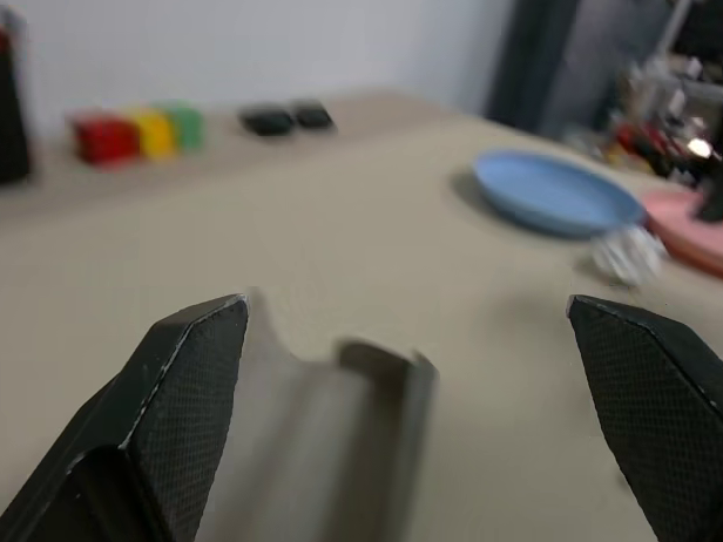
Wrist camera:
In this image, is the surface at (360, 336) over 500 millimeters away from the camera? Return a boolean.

false

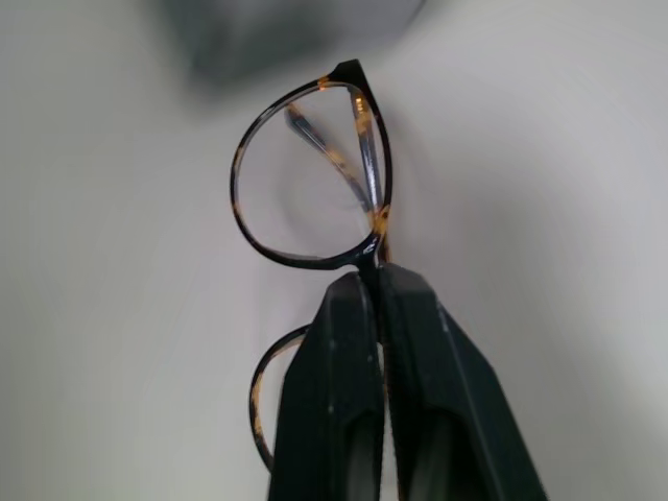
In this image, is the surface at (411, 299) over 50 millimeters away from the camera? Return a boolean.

true

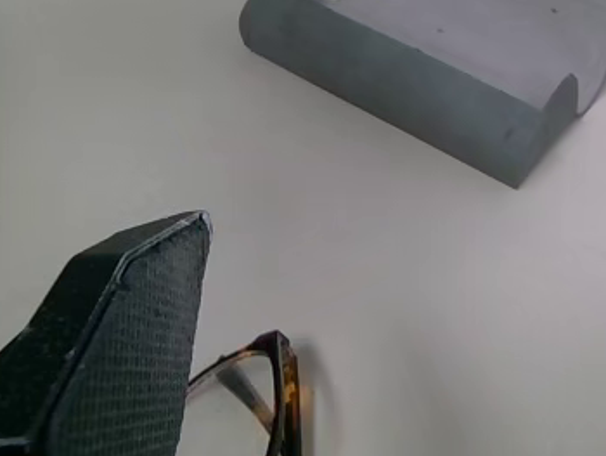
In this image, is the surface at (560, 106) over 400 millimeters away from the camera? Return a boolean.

false

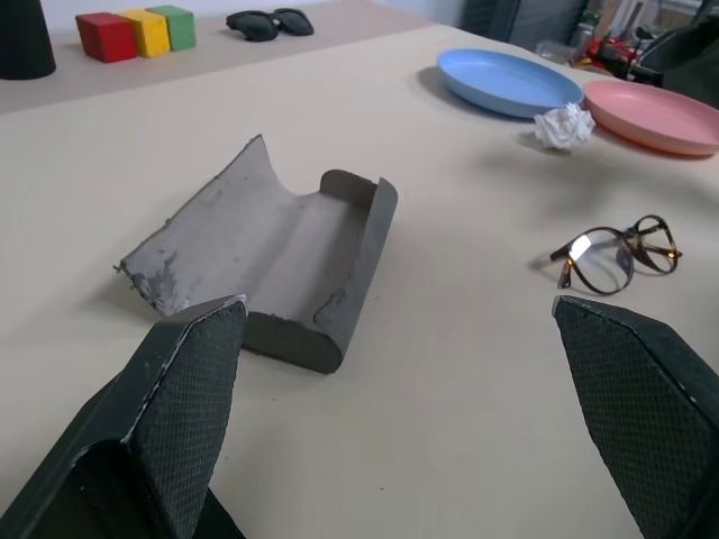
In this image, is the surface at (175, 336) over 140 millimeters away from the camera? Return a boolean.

false

